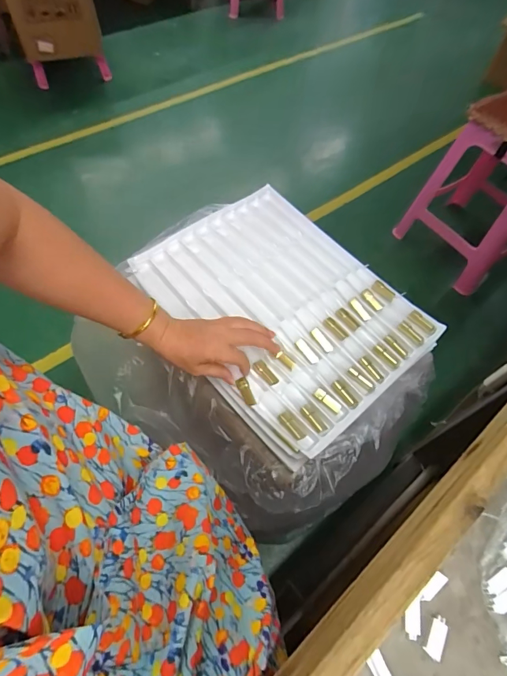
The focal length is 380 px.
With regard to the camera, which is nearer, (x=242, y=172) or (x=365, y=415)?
(x=365, y=415)

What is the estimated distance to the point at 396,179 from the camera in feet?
4.998

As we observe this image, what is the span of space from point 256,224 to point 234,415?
0.339m

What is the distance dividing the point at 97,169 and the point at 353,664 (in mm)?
1817

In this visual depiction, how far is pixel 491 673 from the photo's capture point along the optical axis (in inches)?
10.02

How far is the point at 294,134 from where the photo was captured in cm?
187.0

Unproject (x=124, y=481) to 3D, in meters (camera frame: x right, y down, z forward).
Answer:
(-0.111, 0.124, 0.328)

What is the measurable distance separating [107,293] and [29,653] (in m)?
0.281

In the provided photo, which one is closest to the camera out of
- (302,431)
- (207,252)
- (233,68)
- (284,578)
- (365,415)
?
(302,431)

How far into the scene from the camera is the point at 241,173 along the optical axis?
174.0cm

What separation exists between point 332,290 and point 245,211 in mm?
223

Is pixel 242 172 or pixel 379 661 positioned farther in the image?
pixel 242 172

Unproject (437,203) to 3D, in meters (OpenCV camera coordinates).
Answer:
(0.741, -0.541, 1.533)

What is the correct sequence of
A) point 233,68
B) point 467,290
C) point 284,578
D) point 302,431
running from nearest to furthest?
1. point 302,431
2. point 284,578
3. point 467,290
4. point 233,68

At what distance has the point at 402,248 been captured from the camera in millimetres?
1397

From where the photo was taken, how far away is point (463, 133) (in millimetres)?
1050

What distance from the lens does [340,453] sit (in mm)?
515

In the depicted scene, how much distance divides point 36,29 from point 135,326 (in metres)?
1.993

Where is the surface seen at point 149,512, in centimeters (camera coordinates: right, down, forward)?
(-9.3, 15.6, 34.1)

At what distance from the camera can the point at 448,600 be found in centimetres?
27.4

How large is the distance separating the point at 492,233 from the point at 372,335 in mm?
876

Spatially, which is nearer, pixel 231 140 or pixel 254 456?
pixel 254 456

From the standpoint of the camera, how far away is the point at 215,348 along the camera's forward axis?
0.456 meters
